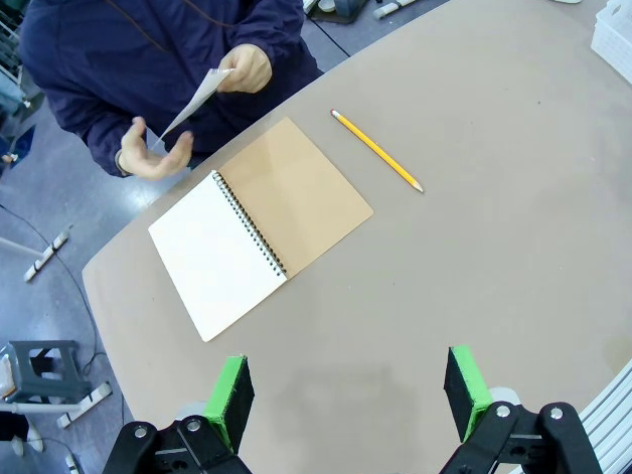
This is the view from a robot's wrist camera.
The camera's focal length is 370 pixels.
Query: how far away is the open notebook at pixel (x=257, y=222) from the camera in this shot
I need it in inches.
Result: 19.3
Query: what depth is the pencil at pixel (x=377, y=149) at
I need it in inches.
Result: 18.5
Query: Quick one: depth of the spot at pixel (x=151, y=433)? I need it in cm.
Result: 8.7
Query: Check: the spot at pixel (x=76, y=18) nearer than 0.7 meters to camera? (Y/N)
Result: Y
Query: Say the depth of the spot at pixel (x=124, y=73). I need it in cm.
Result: 47.9
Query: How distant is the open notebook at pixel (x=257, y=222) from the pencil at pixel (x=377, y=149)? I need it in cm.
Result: 19.0
